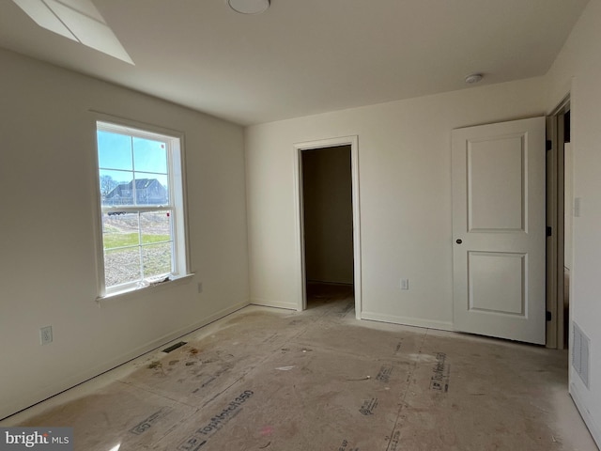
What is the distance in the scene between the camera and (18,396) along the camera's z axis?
2.13 metres

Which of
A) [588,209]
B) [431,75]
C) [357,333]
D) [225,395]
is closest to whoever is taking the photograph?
[588,209]

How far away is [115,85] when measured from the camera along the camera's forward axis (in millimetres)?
2750

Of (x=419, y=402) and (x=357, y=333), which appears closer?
(x=419, y=402)

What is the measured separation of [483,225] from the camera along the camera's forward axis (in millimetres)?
3012

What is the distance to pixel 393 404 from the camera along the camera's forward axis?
2.08 metres

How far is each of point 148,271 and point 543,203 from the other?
3.71m

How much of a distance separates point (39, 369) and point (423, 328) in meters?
3.36

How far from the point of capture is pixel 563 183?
2.72 meters

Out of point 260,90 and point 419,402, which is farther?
point 260,90

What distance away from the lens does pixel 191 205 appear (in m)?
3.48

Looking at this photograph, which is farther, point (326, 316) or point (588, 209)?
point (326, 316)

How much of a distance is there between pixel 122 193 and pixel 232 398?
2011mm

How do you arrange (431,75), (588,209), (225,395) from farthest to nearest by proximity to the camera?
(431,75) > (225,395) > (588,209)

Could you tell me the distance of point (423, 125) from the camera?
3275mm

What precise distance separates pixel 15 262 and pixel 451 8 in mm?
3183

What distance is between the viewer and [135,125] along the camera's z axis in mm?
2898

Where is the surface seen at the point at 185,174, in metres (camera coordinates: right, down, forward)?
(-1.24, -0.55, 3.40)

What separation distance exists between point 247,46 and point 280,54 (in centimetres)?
25

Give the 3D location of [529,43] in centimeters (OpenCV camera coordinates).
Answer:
(160, -127, 221)

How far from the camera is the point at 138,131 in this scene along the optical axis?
2984 millimetres

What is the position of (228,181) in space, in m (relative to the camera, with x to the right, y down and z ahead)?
(-0.92, -0.56, 4.04)

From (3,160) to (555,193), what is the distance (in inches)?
166
